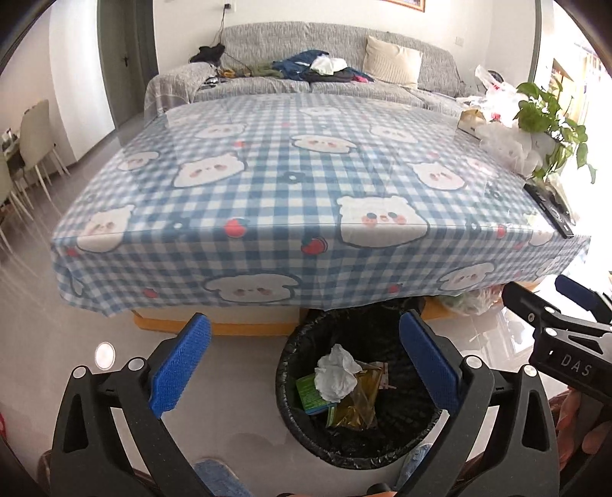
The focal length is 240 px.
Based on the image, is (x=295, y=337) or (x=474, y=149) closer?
(x=295, y=337)

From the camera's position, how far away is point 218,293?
29.9 cm

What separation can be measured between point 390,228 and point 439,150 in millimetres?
300

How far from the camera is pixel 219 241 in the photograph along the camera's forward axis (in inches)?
8.82

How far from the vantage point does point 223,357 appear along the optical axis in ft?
1.87

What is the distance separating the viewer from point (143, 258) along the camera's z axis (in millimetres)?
232

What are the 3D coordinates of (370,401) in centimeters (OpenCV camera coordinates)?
(14.1, 31.9, 41.0)

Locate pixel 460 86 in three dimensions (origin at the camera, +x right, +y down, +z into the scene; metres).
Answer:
(1.362, -1.423, 1.317)

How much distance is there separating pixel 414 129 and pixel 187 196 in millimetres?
498

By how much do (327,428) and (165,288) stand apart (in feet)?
1.16

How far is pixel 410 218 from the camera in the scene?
239 mm

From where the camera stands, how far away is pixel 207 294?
0.30 m

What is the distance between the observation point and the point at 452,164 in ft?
1.15

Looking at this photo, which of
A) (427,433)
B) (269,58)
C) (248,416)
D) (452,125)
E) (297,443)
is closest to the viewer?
(427,433)

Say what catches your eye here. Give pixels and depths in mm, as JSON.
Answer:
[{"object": "crumpled white tissue", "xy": [337, 373], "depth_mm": 388}, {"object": "green carton", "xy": [308, 396], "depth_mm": 387}, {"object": "blue checked cloth", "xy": [291, 191], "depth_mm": 260}, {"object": "yellowish bag", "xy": [358, 405], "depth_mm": 399}]

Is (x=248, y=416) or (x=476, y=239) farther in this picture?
(x=248, y=416)

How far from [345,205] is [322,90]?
1.07 m

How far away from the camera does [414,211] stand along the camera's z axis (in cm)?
24.8
